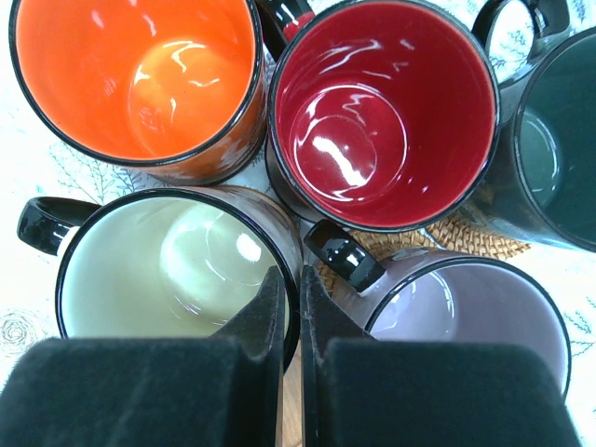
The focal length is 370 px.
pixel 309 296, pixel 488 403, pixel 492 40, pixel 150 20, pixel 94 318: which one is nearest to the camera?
pixel 488 403

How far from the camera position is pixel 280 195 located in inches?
8.67

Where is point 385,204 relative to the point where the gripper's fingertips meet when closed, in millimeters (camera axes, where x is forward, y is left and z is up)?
(38, -46, 31)

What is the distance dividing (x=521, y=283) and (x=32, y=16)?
0.686ft

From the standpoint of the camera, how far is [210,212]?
0.183 metres

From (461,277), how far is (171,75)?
7.50 inches

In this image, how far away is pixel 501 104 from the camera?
148 millimetres

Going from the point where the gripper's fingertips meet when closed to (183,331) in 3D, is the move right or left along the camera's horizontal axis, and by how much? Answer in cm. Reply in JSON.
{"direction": "left", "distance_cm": 5.3}

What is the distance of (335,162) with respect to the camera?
8.52 inches

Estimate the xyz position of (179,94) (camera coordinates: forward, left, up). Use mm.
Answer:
(203, 66, 74)

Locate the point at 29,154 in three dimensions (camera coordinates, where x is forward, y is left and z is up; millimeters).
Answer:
(216, 160, 44)

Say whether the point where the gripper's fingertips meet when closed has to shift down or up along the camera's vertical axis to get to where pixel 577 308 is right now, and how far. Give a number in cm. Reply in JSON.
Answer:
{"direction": "down", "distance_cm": 3.6}

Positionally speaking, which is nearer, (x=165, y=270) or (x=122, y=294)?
(x=122, y=294)

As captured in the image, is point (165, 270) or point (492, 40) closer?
point (165, 270)

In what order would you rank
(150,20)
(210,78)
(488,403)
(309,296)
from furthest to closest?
1. (210,78)
2. (150,20)
3. (309,296)
4. (488,403)

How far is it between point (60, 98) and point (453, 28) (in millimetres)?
151

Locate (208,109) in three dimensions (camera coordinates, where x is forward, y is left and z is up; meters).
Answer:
(0.203, 0.050, 0.066)

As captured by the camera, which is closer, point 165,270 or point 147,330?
point 147,330

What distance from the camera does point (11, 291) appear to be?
0.717 ft

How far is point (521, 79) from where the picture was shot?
0.143 meters

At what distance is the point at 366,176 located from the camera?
217mm

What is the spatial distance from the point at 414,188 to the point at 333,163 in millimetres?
55

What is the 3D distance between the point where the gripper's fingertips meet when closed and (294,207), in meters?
0.078

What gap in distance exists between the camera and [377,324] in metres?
0.232

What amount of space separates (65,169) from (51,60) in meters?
0.095

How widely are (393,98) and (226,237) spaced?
0.384 ft

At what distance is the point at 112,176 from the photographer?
0.720ft
